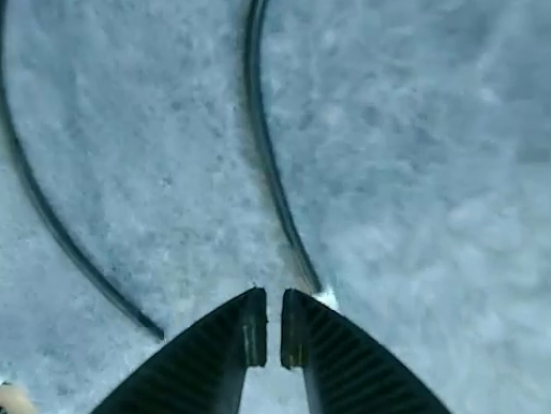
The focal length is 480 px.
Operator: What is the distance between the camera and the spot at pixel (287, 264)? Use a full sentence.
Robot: From the viewpoint of this photo, the spot at pixel (287, 264) is 14.3 cm away.
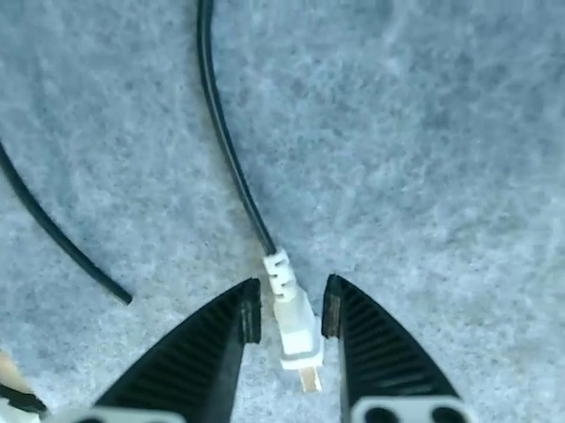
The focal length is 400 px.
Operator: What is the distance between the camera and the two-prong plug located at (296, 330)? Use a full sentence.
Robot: From the viewpoint of this photo, the two-prong plug located at (296, 330) is 13.3 cm away.
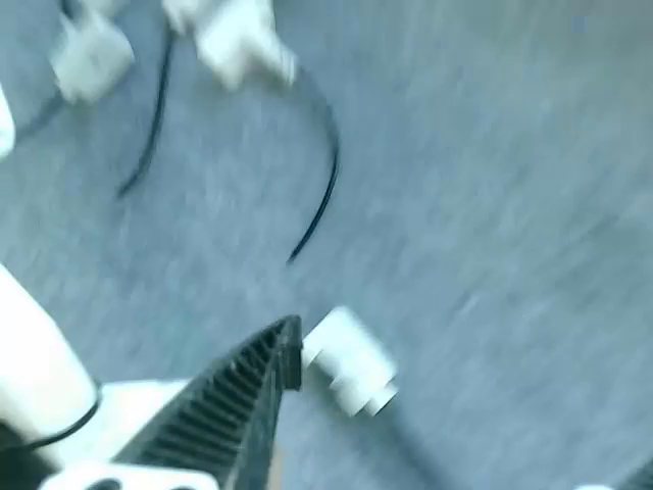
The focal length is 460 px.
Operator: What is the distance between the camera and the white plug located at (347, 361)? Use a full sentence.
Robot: From the viewpoint of this photo, the white plug located at (347, 361) is 24.7 cm away.
